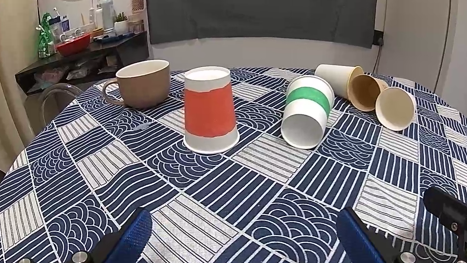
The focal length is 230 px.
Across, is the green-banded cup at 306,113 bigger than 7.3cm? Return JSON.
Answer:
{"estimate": false}
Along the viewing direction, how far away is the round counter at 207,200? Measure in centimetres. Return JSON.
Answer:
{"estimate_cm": 21.6}
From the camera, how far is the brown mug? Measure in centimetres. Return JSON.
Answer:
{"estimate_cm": 34.0}
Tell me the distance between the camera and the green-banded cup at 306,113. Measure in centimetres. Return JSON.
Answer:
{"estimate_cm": 25.8}
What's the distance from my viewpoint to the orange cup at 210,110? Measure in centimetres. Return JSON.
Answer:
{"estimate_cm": 25.3}
